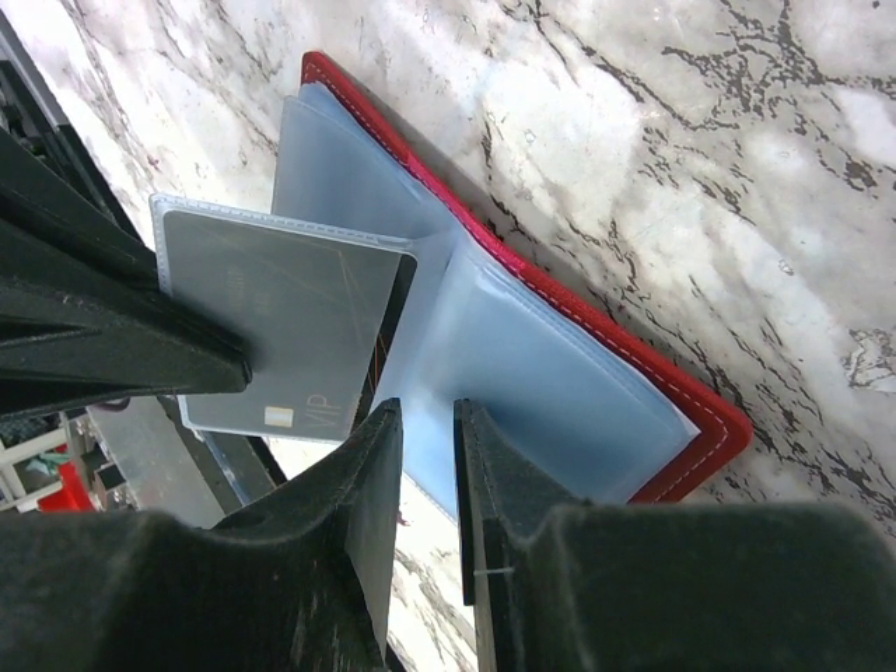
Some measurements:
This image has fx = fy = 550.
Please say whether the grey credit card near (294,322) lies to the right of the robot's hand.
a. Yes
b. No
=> b. No
